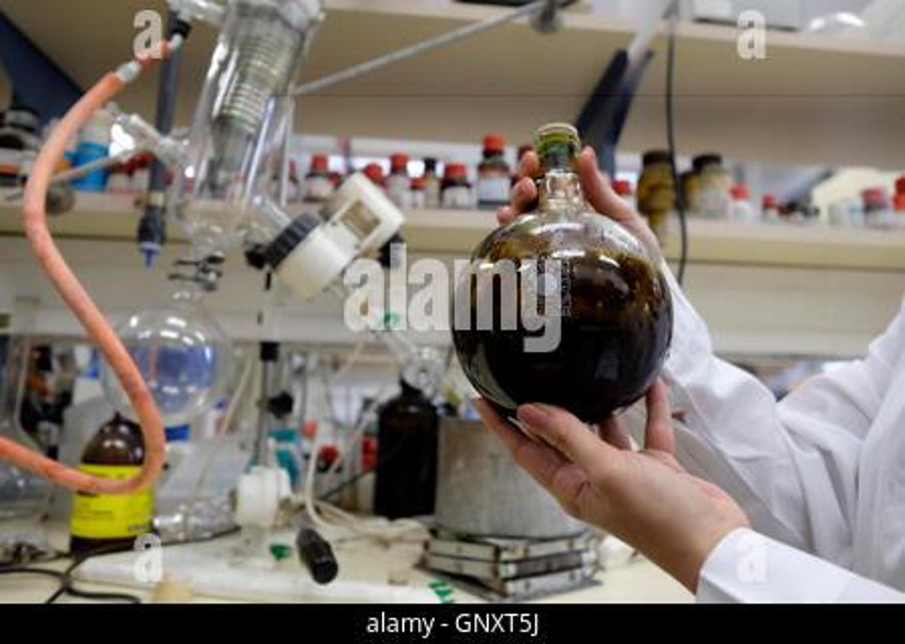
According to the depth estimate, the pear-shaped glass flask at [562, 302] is 39.6 cm from the camera.
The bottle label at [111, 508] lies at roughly 80.3 cm from the camera.
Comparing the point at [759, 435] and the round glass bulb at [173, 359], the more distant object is the round glass bulb at [173, 359].
